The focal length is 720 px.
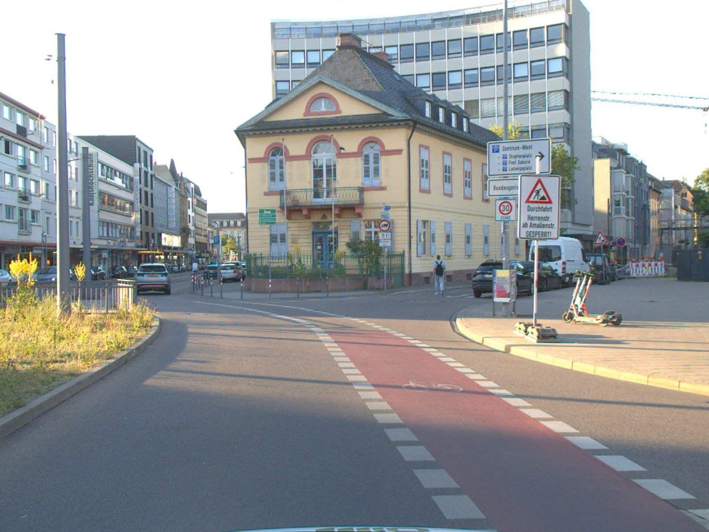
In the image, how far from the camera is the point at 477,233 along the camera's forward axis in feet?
163

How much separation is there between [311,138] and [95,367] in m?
32.5

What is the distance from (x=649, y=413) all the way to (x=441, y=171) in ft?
122

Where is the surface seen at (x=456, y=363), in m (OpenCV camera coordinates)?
(1.73, 1.58, 12.21)

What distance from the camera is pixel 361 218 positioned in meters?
40.4

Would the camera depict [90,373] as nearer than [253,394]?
No

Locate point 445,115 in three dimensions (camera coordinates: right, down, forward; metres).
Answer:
(6.03, -9.58, 47.83)

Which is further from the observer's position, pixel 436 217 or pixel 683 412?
pixel 436 217

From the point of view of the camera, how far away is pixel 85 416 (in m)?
7.46

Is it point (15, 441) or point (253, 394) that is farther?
point (253, 394)

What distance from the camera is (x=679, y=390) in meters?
9.71

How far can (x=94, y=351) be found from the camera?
12050mm

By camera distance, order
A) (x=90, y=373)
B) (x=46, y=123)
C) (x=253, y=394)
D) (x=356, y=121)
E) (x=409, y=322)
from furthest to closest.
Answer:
(x=46, y=123)
(x=356, y=121)
(x=409, y=322)
(x=90, y=373)
(x=253, y=394)

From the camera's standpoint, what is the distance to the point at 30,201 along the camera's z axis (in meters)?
68.3

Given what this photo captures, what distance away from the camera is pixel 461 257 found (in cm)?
4731

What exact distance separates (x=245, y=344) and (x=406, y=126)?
89.5 feet

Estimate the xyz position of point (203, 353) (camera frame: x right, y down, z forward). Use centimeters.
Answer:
(-274, 150, 1293)

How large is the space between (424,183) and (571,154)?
3798 centimetres

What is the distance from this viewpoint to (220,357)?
1223 cm

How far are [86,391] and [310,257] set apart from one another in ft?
108

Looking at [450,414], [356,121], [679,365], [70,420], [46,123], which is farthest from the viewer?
[46,123]

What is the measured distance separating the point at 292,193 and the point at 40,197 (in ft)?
134

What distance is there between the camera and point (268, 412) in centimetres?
782
